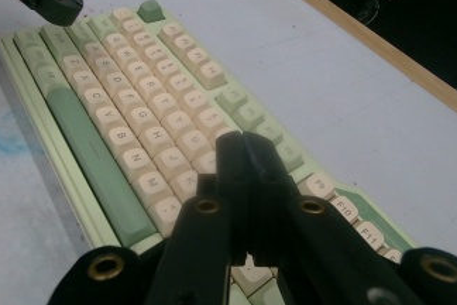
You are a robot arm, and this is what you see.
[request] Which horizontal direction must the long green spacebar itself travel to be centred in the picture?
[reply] right
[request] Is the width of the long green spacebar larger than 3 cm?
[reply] no
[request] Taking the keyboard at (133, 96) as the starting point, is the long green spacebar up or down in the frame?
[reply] down
